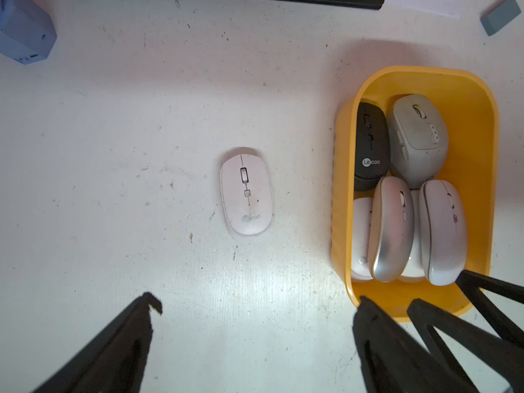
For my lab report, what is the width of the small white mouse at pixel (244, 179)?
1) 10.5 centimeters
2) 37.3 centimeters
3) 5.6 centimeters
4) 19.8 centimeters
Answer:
3
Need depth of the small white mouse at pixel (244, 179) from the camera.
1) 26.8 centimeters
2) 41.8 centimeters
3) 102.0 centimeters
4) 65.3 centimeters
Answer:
1
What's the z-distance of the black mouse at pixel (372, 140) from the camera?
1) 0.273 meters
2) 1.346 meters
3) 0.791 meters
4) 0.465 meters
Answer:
1
